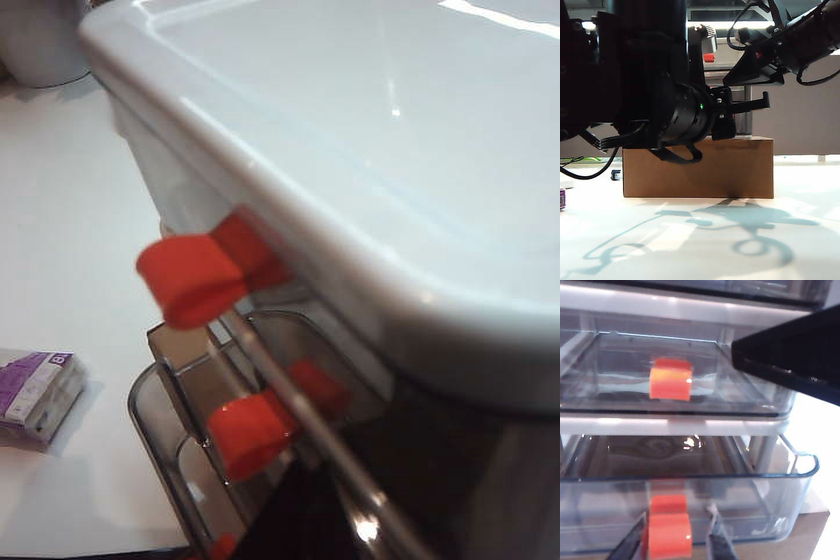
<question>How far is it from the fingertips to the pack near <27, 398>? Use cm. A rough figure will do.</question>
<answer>About 29 centimetres straight-line.</answer>
